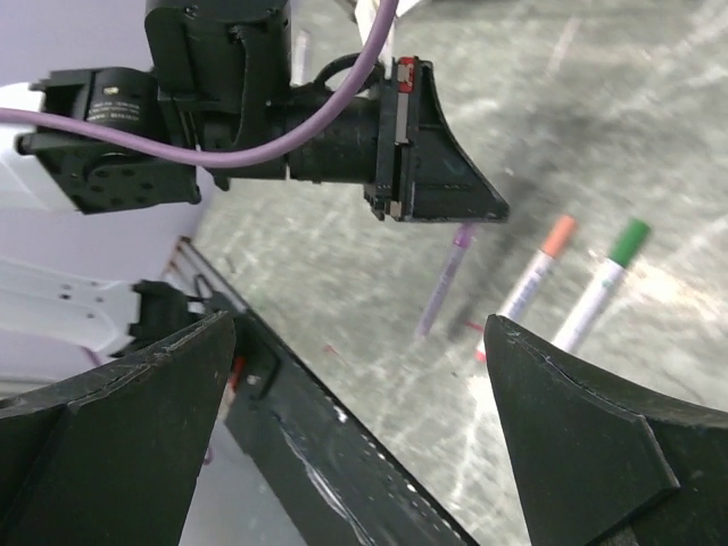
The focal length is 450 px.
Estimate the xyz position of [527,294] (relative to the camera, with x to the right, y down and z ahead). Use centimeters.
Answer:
(11.2, 1.7, 32.3)

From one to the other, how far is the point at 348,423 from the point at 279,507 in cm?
12.2

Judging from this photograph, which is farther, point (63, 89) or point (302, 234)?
point (302, 234)

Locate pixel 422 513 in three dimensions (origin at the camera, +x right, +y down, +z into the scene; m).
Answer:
(0.038, 0.186, 0.340)

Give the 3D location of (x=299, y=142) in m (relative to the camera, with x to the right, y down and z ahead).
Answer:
(-0.035, -0.061, 0.213)

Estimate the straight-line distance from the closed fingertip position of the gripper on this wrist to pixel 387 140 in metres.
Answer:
0.154

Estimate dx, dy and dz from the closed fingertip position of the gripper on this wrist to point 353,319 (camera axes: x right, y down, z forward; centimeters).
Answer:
(-1.4, 3.0, 29.9)

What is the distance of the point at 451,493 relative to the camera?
331 millimetres

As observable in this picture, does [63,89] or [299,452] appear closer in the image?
[63,89]

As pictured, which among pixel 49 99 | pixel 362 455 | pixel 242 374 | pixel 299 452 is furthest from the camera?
pixel 242 374

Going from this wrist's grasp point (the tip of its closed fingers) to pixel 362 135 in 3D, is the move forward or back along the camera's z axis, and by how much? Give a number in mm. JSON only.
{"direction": "forward", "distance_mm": 122}

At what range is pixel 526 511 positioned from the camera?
0.110 meters

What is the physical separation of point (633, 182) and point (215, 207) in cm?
60.9

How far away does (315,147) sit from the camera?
10.66 inches

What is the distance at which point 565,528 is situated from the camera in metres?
0.087

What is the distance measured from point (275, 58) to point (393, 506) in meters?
0.333

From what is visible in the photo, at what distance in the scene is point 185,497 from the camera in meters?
0.113

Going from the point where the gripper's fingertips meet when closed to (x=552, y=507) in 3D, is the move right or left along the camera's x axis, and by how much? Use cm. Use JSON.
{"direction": "right", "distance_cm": 4.3}

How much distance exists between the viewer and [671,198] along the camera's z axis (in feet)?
0.922

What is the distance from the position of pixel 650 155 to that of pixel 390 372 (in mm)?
260

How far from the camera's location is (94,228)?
69.5 centimetres

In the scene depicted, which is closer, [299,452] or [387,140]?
[387,140]

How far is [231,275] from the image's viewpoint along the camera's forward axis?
636 millimetres

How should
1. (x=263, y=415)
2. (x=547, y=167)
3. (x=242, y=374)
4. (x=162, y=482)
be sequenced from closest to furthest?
(x=162, y=482), (x=547, y=167), (x=263, y=415), (x=242, y=374)

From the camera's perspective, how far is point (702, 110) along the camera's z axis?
0.923 feet

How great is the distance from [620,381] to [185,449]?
10.3cm

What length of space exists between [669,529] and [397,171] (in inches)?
9.69
